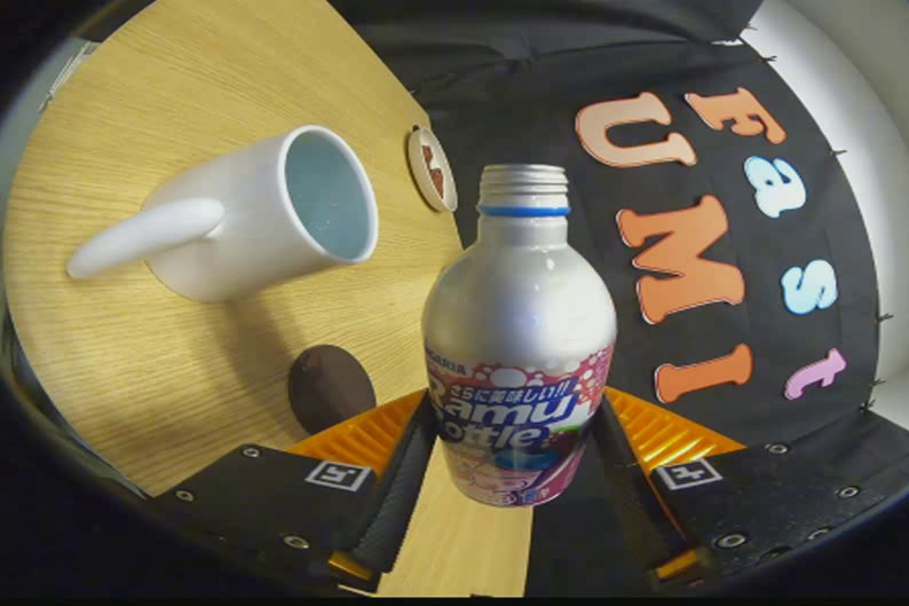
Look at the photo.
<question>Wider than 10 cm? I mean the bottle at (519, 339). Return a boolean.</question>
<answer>False</answer>
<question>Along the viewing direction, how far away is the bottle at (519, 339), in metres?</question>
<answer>Roughly 0.100 m.</answer>
